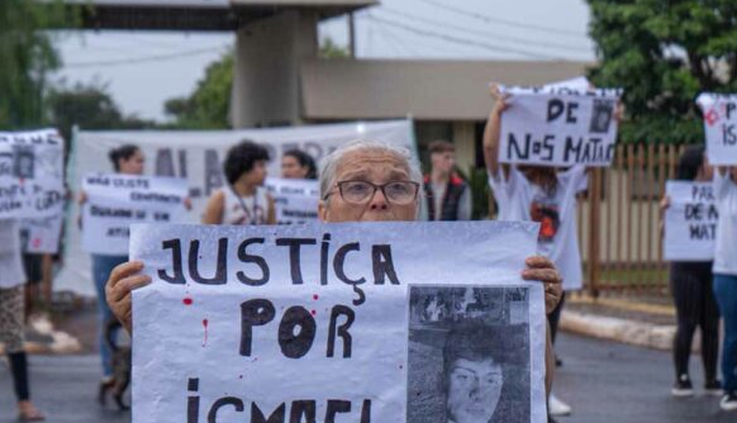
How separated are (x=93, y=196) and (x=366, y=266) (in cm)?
893

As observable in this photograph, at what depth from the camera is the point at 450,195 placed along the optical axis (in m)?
11.6

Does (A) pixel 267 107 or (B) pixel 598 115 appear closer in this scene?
(B) pixel 598 115

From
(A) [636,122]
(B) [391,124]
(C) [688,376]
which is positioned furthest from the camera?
(A) [636,122]

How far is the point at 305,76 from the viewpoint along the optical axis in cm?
4035

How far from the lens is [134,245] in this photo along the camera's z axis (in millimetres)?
3644

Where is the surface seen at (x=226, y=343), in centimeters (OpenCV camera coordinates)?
(-30, 28, 360)

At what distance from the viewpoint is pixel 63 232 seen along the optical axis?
20.4m

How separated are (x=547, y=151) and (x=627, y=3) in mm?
19073

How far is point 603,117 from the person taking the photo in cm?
1023

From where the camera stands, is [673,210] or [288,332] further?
[673,210]

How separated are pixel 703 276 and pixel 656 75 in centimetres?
1658

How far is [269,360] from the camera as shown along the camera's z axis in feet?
11.8

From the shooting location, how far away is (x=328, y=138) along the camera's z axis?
20472 millimetres

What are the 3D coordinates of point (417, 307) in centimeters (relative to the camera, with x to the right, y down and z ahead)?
(10, 20, 363)

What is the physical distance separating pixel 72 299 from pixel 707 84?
11860 mm

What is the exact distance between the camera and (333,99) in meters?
40.4

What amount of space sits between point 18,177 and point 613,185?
1405 centimetres

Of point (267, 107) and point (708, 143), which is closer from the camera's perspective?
point (708, 143)

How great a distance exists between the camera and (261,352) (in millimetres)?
3603

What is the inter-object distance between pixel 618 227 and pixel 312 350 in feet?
56.7

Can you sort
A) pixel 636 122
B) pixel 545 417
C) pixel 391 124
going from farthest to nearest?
pixel 636 122 > pixel 391 124 > pixel 545 417

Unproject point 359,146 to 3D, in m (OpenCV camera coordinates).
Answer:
(-0.02, -0.15, 4.07)
